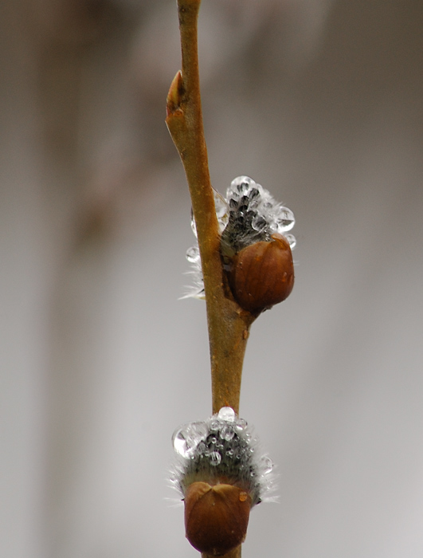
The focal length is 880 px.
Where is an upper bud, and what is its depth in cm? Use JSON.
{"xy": [252, 246], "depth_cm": 7.2}
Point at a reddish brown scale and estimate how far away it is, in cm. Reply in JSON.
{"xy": [262, 274], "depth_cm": 7.2}
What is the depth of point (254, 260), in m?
0.072
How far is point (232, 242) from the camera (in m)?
0.074
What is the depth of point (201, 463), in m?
0.070
